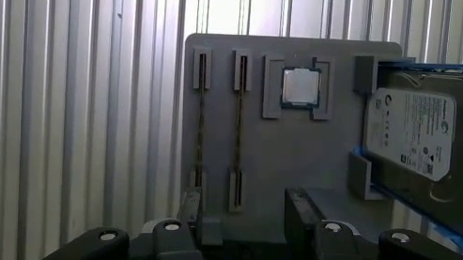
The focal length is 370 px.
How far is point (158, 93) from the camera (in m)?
0.348
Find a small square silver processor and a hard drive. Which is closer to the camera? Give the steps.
Small square silver processor: pixel (301, 82), depth ~ 33.5 cm
Hard drive: pixel (437, 149), depth ~ 24.8 cm
Comparison: 24.8 < 33.5
Closer: hard drive
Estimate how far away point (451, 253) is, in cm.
9.6
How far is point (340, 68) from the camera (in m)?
0.348
